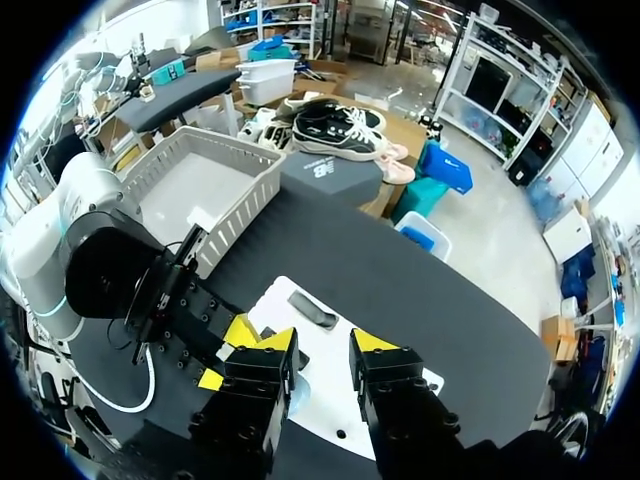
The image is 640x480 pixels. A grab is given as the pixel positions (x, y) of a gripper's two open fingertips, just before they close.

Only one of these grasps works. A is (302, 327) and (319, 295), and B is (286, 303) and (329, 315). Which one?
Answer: A

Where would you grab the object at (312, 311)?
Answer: [[302, 325], [321, 300]]

